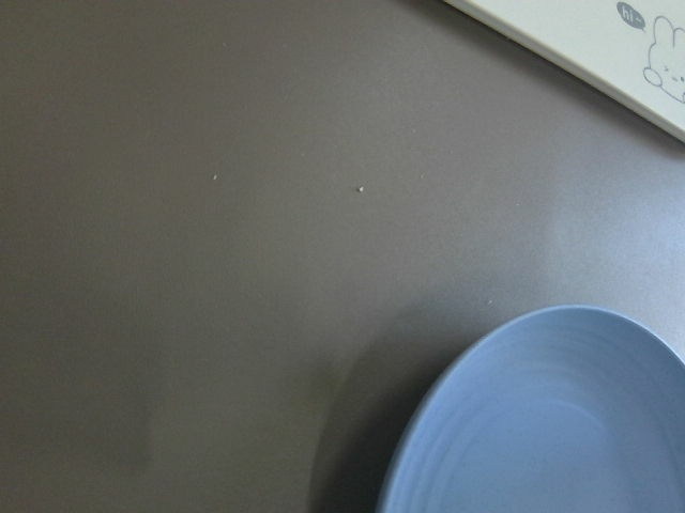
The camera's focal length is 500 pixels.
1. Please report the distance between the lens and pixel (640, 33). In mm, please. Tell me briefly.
The range from the camera to pixel (640, 33) is 341 mm.
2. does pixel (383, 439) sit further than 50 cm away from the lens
No
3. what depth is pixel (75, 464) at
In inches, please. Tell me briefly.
The distance from the camera to pixel (75, 464) is 6.7 in.
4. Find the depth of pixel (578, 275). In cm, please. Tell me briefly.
Pixel (578, 275) appears at a camera distance of 28.3 cm.
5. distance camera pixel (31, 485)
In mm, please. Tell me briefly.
Pixel (31, 485) lies at roughly 164 mm from the camera.
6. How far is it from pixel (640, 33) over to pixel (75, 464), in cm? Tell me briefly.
The distance of pixel (640, 33) from pixel (75, 464) is about 41.1 cm.
